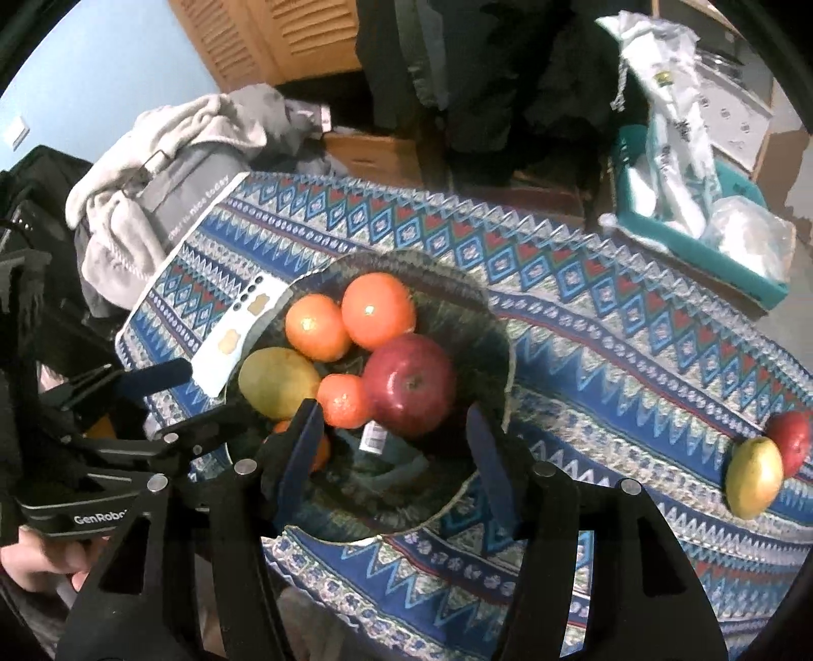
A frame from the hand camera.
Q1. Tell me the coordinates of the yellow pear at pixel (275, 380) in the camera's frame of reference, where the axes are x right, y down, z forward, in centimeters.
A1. (-9.6, 4.1, 23.9)

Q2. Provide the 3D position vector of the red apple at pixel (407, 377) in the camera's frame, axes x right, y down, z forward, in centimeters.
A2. (0.9, 3.0, 19.7)

